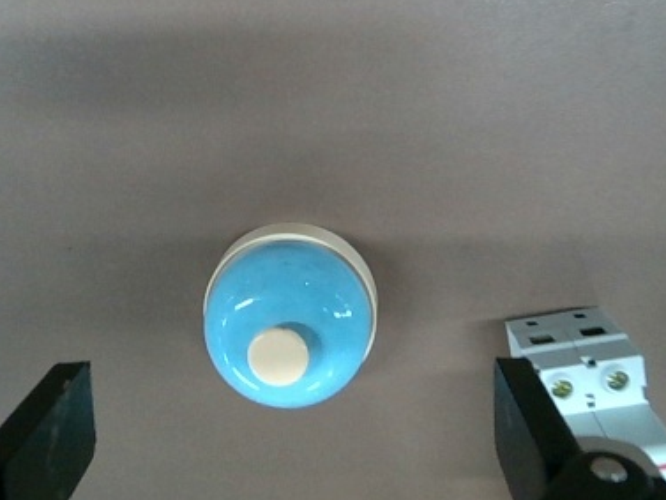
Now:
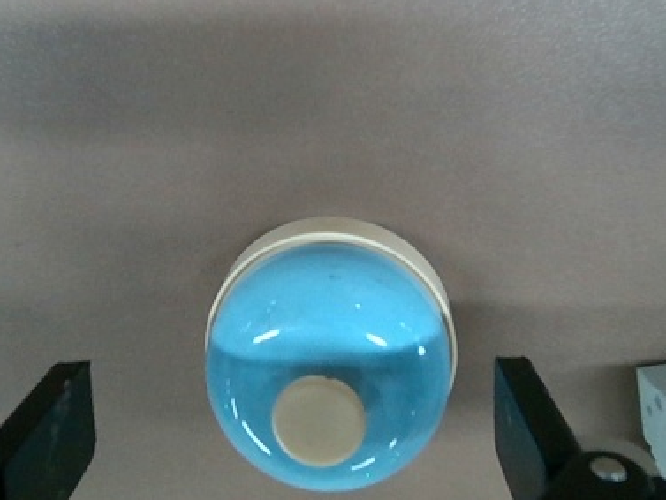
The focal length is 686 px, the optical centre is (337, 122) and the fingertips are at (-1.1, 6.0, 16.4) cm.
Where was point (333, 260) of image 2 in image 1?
[288, 252]
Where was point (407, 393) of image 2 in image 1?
[340, 340]
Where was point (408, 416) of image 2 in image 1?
[342, 355]
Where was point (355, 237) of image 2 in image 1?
[304, 236]
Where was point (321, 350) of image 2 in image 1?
[280, 312]
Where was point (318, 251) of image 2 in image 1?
[278, 247]
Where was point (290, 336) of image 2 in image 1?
[260, 304]
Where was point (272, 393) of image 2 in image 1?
[248, 339]
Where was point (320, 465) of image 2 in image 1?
[281, 387]
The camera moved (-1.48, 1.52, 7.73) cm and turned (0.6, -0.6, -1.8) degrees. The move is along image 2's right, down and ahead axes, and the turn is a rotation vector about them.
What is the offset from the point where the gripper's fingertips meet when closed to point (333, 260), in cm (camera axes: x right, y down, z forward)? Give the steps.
Match in image 1: (288, 252)
Lens distortion: small
Corrected for the turn = (288, 252) rotated by (-0.6, 0.6, 1.8) degrees = (291, 258)
Parallax in x = 291 - 333 = -42 px
Pixels from centre = 291 - 337 = -46 px
Depth = (focal length · move right - pixels from centre · move ahead) / parallax = (686 · (-1.48) - (-46) · 7.73) / (-42) = (-1015.28 - (-355.58)) / (-42) = -659.7 / (-42) = 15.7 cm
Right of the camera = (x - centre x) · depth / focal length = (333 - 337) · 15.7 / 686 = -0.1 cm
Down from the camera = (y - centre y) · depth / focal length = (260 - 122) · 15.7 / 686 = 3.2 cm
From the fingertips = (right, down, depth) - fingertips = (-0.1, 3.2, 15.7) - (-1.1, 6.0, 16.4) = (1.0, -2.8, -0.7) cm
Is that point where the fingertips would close? no
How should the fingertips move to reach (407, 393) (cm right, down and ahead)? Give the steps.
Match in image 1: (340, 340)
Lens distortion: small
Corrected for the turn = (340, 340) rotated by (-0.6, 0.6, 1.8) degrees = (340, 348)
Parallax in x = 340 - 407 = -67 px
Pixels from centre = 340 - 337 = 3 px
Depth = (focal length · move right - pixels from centre · move ahead) / parallax = (686 · (-1.48) - 3 · 7.73) / (-67) = (-1015.28 - 23.19) / (-67) = -1038.47 / (-67) = 15.5 cm
Right of the camera = (x - centre x) · depth / focal length = (407 - 337) · 15.5 / 686 = 1.6 cm
Down from the camera = (y - centre y) · depth / focal length = (393 - 122) · 15.5 / 686 = 6.1 cm
From the fingertips = (right, down, depth) - fingertips = (1.6, 6.1, 15.5) - (-1.1, 6.0, 16.4) = (2.7, 0.1, -0.9) cm
Is that point where the fingertips would close? maybe
